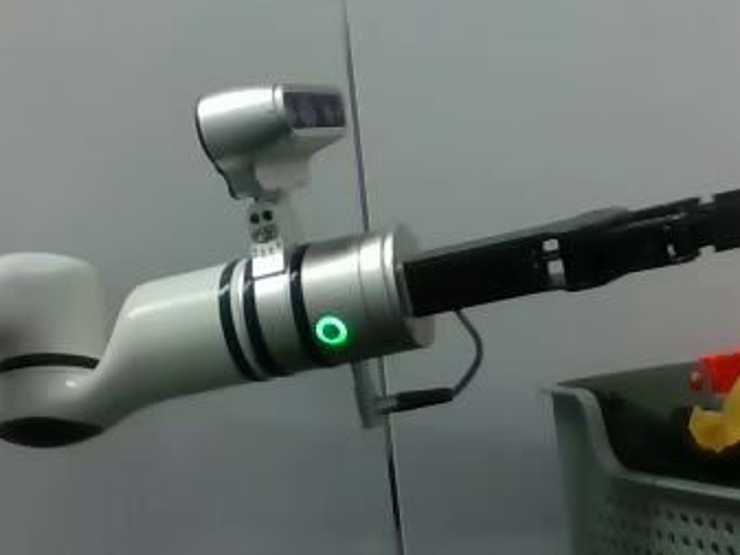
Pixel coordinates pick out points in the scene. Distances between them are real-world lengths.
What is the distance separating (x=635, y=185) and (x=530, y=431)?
0.168m

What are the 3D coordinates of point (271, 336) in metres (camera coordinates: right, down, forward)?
(-0.043, 0.026, 0.576)

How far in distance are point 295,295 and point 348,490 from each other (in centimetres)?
26.1

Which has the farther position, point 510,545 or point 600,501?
point 510,545

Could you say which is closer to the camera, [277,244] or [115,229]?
[277,244]

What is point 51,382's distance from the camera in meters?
0.601

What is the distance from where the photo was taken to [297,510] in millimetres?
797

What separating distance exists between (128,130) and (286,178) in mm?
207

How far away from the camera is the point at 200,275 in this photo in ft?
1.993

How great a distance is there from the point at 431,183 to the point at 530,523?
0.219m

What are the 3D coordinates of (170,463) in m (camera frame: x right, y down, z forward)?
(-0.117, 0.110, 0.786)

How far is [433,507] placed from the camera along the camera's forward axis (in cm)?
81.0

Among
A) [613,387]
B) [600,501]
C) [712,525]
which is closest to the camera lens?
[712,525]

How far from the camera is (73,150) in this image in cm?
77.7

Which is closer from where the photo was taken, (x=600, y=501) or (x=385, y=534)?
(x=600, y=501)

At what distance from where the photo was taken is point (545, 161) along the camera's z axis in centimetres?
82.0

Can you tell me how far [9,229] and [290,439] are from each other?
7.97 inches

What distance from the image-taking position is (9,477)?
2.533ft

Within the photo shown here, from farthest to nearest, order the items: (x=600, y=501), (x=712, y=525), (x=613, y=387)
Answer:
(x=613, y=387) > (x=600, y=501) > (x=712, y=525)

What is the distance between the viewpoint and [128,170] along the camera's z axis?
0.781 metres

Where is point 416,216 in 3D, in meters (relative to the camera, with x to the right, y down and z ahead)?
(0.028, -0.038, 0.808)

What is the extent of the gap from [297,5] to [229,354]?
0.950 ft

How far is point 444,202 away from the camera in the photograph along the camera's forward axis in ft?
2.661
